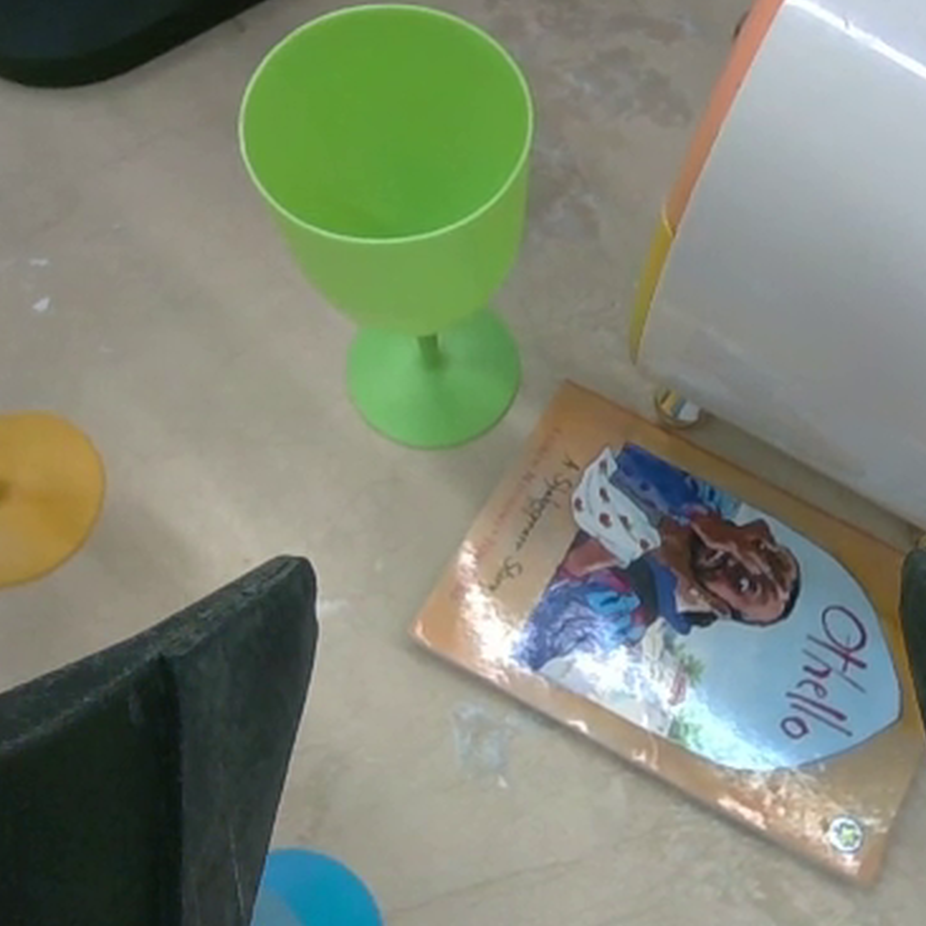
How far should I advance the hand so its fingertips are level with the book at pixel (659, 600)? 0.127 metres
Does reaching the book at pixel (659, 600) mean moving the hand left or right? right
